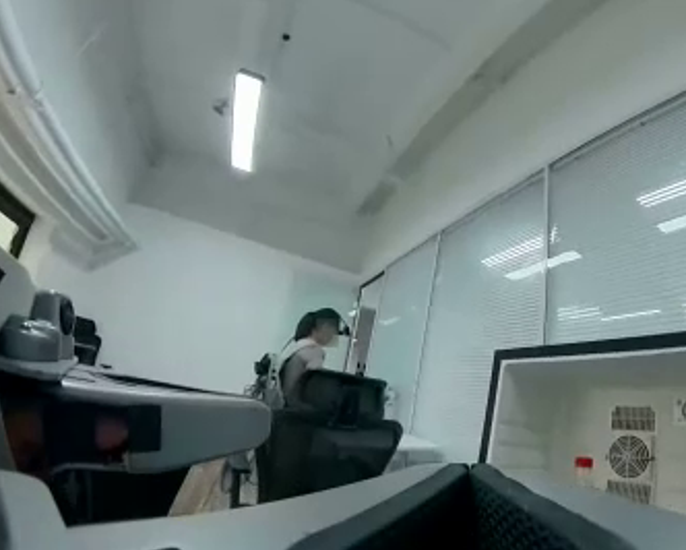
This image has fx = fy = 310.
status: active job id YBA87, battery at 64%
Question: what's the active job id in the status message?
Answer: the active job id is YBA87.

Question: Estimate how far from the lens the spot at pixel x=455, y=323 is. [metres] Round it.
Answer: 1.9 m

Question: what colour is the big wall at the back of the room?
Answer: white

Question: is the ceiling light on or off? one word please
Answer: on

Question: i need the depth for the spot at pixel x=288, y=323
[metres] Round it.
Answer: 4.1 m

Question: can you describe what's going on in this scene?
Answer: it's a tilted, low view of a room with pale walls, a lit strip light on the ceiling and glass panels with blinds along the right. a person with dark hair is near a black office chair in the middle. at the lower right there's an open white box-like compartment with a fan grille and a small red-topped item inside.

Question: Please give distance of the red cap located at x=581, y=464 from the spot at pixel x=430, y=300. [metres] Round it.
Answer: 1.9 m

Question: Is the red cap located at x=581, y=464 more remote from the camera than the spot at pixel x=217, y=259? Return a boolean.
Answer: false

